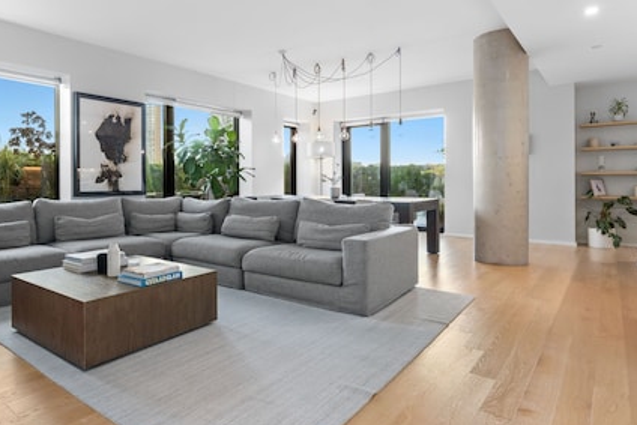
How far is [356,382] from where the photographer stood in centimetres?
230

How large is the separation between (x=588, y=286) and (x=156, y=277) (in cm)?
403

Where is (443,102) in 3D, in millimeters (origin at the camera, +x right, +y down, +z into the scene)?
(2148, -1953, 8030)

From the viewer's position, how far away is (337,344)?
277 cm

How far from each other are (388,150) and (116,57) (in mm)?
5352

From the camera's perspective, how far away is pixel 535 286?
15.0ft

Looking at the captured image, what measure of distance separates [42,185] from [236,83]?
365 cm

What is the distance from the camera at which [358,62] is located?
634cm

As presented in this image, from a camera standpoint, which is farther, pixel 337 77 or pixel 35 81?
pixel 337 77

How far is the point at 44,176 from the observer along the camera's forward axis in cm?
489

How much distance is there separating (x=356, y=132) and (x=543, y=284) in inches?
211

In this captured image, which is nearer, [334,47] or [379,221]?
[379,221]

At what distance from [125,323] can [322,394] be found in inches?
45.8

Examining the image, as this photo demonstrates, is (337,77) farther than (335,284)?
Yes

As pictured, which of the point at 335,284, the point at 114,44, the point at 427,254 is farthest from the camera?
the point at 427,254

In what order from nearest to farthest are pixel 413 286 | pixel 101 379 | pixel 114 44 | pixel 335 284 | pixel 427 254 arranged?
pixel 101 379 < pixel 335 284 < pixel 413 286 < pixel 114 44 < pixel 427 254

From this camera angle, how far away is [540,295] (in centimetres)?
422

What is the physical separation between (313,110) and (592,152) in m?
4.89

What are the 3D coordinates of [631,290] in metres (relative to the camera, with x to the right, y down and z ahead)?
(2.77, 0.68, 4.46)

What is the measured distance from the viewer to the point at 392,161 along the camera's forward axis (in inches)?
347

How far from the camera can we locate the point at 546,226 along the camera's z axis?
7454 millimetres

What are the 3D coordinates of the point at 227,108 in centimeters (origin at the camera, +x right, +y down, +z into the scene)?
(-158, -179, 731)

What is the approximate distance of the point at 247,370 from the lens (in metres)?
2.34
